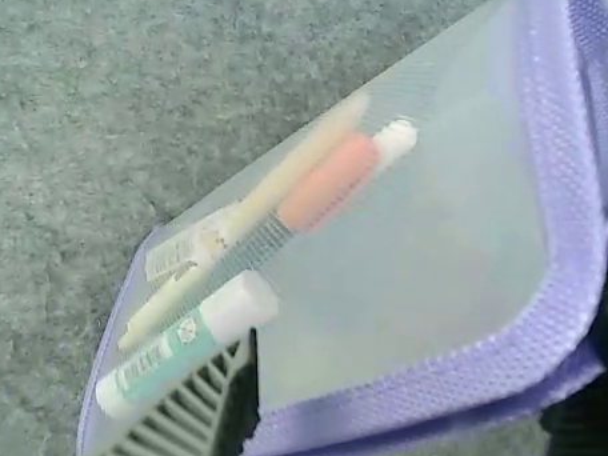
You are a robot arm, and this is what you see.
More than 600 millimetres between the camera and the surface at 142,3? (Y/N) N
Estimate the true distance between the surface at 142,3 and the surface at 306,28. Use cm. It comes to 9.6 centimetres.
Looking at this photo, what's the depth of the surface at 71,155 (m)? The camera is 0.295 metres from the surface at 71,155.
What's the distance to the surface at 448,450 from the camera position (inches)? Maybe 12.5 inches.
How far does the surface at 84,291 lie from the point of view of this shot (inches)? Looks like 10.9 inches.
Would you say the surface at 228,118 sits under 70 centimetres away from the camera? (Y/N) Y
